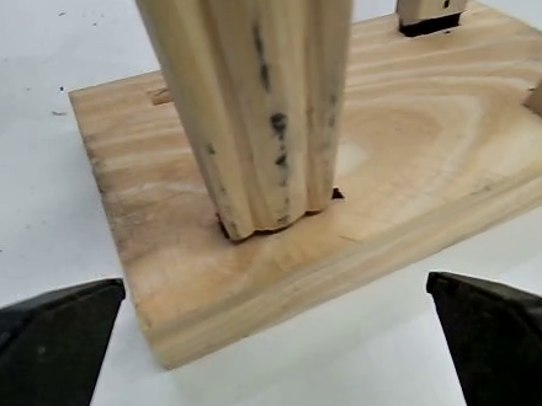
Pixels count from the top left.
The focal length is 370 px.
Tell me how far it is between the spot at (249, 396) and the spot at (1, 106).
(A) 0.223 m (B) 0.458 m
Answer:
A
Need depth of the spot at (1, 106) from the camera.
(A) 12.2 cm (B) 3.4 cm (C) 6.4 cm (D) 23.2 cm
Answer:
D
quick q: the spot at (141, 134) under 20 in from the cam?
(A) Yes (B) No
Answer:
A
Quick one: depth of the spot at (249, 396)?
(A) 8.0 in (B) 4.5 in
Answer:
B
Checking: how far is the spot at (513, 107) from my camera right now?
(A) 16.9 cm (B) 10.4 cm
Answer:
A
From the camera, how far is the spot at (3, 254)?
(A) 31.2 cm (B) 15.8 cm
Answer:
B
